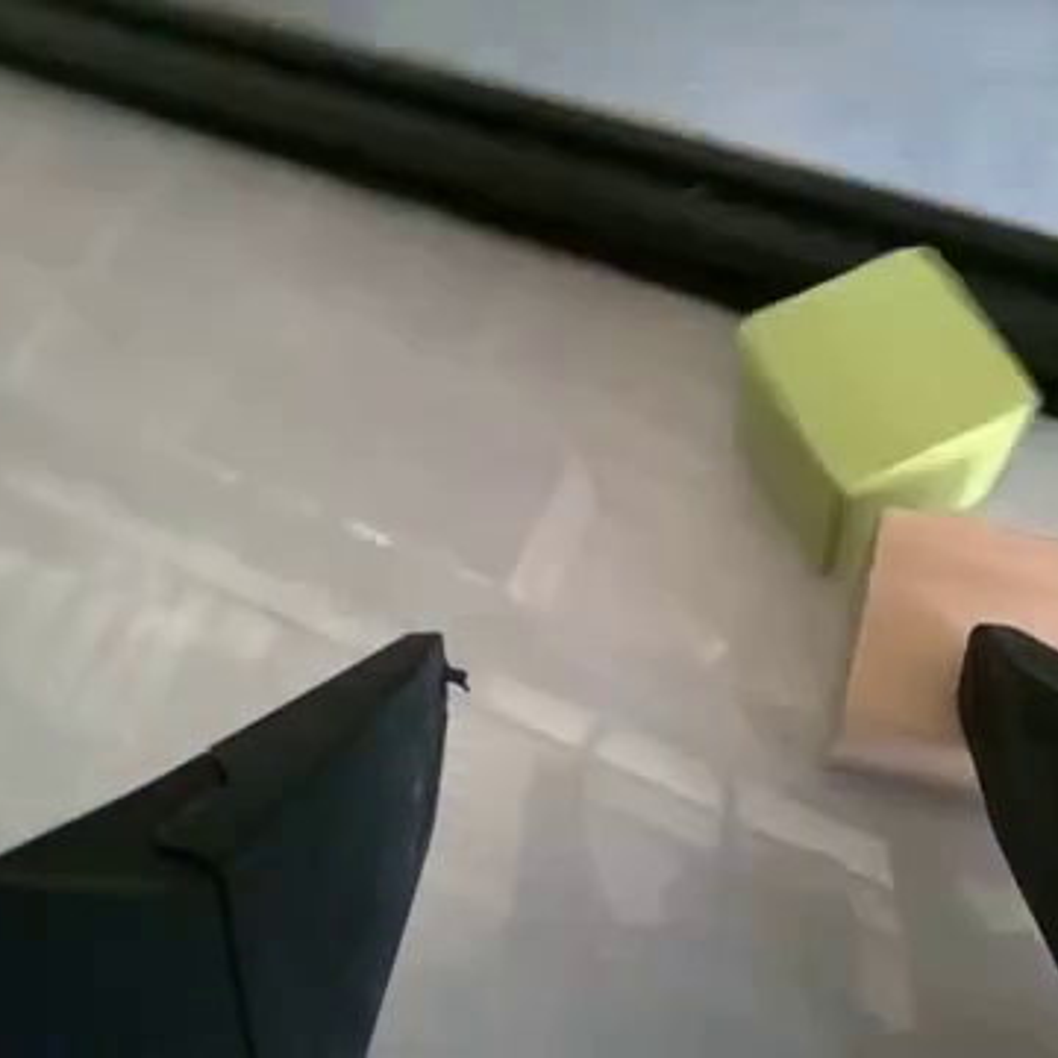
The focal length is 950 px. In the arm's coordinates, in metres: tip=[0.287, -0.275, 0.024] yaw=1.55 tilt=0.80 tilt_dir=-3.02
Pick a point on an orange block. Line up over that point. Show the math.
Orange block: at (959, 574)
Spot straight below the gripper: (712, 739)
Error right in the picture ≈ 0.032 m
Error up in the picture ≈ 0.015 m
Picture right, in the arm's axes = (cos(yaw), sin(yaw)) = (cos(1.55), sin(1.55)) = (0.021, 1.000)
Picture up, in the arm's axes = (-sin(yaw), cos(yaw)) = (-1.000, 0.021)
Move = error right × picture right + error up × picture up = 0.032 × (0.021, 1.000) + 0.015 × (-1.000, 0.021) = (-0.014, 0.032) m
Goal = tip + move = (0.287, -0.275) + (-0.014, 0.032) = (0.273, -0.243) m
Length of the move = √((-0.014)² + 0.032²) = 0.035 m
Lined up to begin with (within 0.02 m)? 0.035 ≥ 0.02, so no
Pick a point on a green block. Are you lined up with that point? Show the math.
Green block: at (889, 392)
Spot straight below the gripper: (712, 739)
Error right in the picture ≈ 0.025 m
Error up in the picture ≈ 0.037 m
Picture right, in the arm's axes = (cos(yaw), sin(yaw)) = (cos(1.55), sin(1.55)) = (0.021, 1.000)
Picture up, in the arm's axes = (-sin(yaw), cos(yaw)) = (-1.000, 0.021)
Move = error right × picture right + error up × picture up = 0.025 × (0.021, 1.000) + 0.037 × (-1.000, 0.021) = (-0.036, 0.026) m
Goal = tip + move = (0.287, -0.275) + (-0.036, 0.026) = (0.251, -0.249) m
Length of the move = √((-0.036)² + 0.026²) = 0.044 m
Lined up (within 0.02 m)? 0.044 ≥ 0.02, so no
